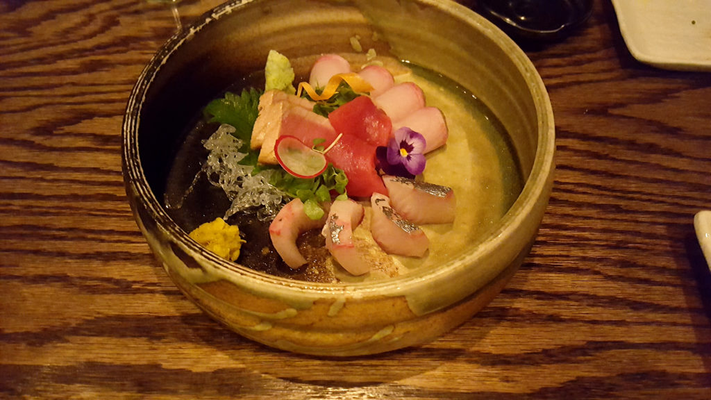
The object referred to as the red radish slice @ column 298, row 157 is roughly 2.9 cm long.
